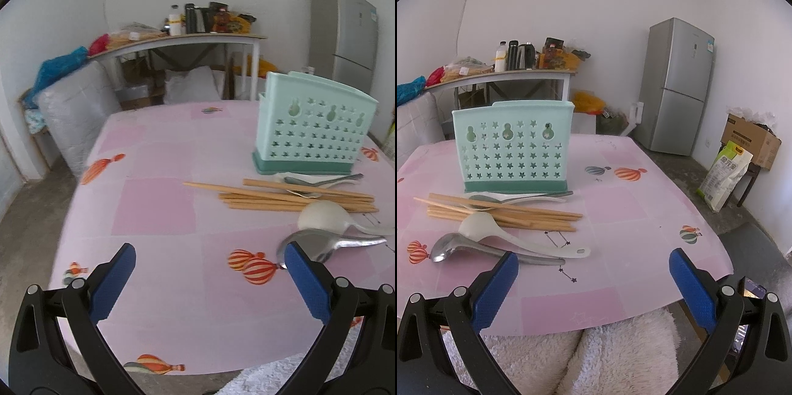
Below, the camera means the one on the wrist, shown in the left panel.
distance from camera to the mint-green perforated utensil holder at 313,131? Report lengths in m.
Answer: Approximately 0.198 meters.
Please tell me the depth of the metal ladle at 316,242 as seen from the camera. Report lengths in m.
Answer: Approximately 0.149 meters.
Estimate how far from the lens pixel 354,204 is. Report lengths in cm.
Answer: Approximately 19.4 centimeters.
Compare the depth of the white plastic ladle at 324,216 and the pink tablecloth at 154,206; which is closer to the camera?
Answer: The white plastic ladle.
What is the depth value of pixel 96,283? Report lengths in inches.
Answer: Approximately 2.7 inches.
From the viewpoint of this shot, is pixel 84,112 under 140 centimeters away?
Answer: Yes.
